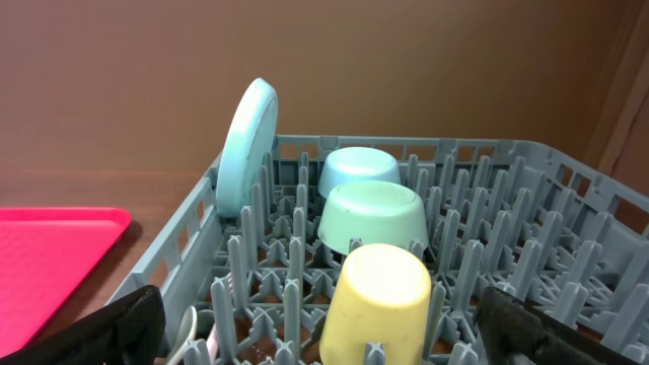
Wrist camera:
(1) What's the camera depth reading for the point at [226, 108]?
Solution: About 588 mm.
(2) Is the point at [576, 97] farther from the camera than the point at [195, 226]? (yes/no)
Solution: yes
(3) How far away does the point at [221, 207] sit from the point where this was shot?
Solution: 369 mm.
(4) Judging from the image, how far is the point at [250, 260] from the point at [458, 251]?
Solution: About 236 mm, straight-line.
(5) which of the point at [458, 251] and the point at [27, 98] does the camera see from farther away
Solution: I think the point at [27, 98].
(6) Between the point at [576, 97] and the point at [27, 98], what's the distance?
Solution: That's roughly 981 mm.
